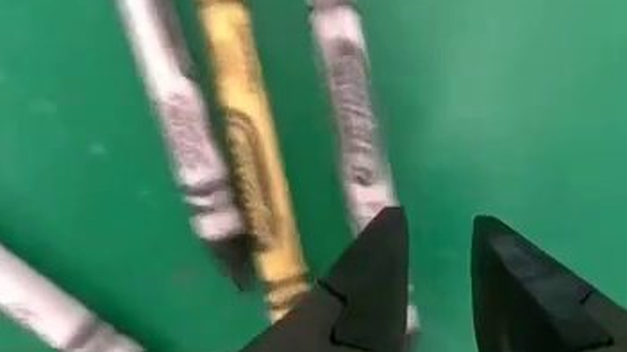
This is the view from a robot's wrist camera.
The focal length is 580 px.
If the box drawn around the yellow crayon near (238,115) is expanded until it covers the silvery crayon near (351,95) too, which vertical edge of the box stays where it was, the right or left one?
Left

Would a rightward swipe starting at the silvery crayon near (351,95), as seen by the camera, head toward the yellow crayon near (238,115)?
No

